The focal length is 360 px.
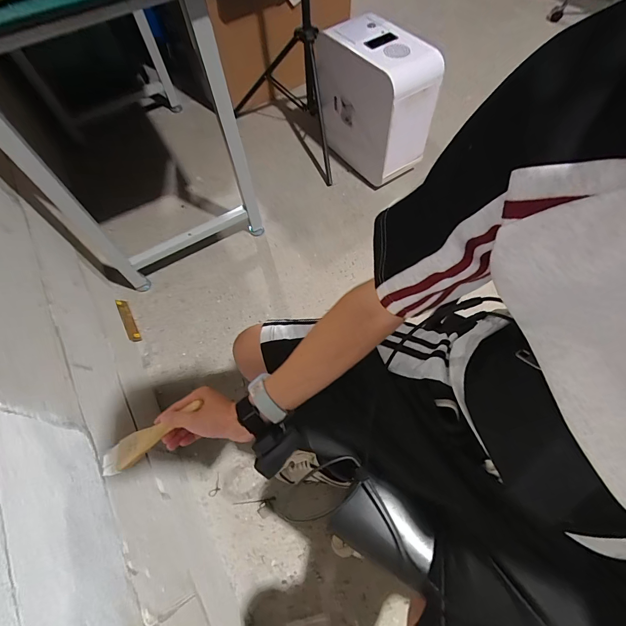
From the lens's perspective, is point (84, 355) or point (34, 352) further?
point (84, 355)

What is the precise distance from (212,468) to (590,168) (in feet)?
3.166

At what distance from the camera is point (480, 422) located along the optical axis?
0.380 meters

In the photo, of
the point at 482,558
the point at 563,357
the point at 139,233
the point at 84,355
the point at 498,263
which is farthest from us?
the point at 139,233

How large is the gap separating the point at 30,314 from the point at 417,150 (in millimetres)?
1270

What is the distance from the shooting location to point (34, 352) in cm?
58.1

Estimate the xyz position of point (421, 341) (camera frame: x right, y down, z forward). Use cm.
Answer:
(14.9, 3.9, 48.7)

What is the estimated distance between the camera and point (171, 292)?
1.227m

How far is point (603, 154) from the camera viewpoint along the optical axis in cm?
17.8

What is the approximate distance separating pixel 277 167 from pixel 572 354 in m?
1.453

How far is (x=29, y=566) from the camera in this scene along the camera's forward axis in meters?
0.368

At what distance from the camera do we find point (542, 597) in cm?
36.7

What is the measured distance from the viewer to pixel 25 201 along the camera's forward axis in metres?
0.899

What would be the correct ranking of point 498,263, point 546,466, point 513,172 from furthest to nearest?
point 546,466 → point 498,263 → point 513,172

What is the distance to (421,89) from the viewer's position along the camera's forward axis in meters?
1.140

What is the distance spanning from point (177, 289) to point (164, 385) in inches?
13.56

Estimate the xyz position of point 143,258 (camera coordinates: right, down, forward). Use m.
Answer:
(-0.546, -0.176, 1.164)

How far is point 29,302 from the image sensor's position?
65.6 centimetres

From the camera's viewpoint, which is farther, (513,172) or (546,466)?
(546,466)

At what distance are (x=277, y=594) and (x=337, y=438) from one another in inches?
21.60

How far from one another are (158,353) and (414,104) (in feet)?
3.707

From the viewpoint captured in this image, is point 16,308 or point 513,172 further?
point 16,308

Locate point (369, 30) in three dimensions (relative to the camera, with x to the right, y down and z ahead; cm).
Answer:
(19.6, -98.0, 125.4)
